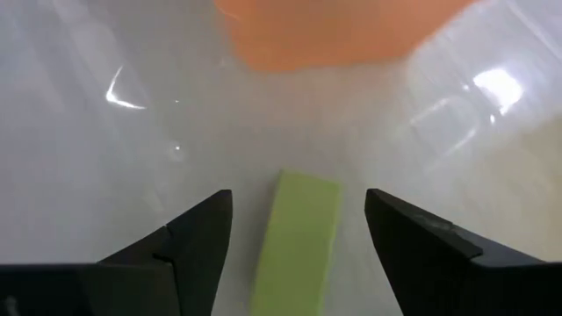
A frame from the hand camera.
Q1. What's the straight-line gap from fingertip to the yellow-green bar? Measure in inches.
A1. ~0.6 inches

